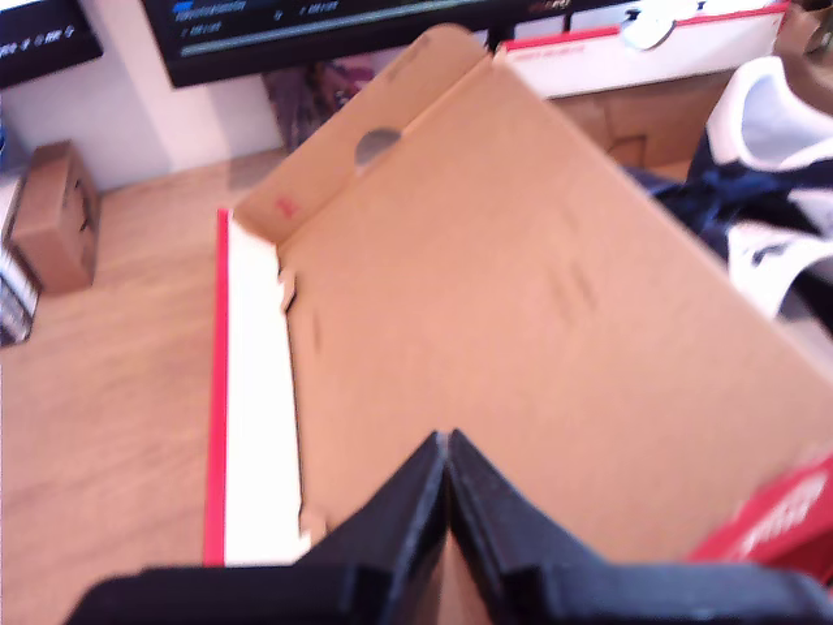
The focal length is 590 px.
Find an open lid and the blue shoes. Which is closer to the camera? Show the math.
Open lid: pixel (521, 298), depth ≈ 25.5 cm
Blue shoes: pixel (768, 195), depth ≈ 28.3 cm
Depths: 25.5 < 28.3
Closer: open lid
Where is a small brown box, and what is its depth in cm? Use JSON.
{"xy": [51, 215], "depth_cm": 42.4}
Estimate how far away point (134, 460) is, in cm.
32.0
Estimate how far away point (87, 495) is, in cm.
30.6
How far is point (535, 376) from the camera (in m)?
0.23
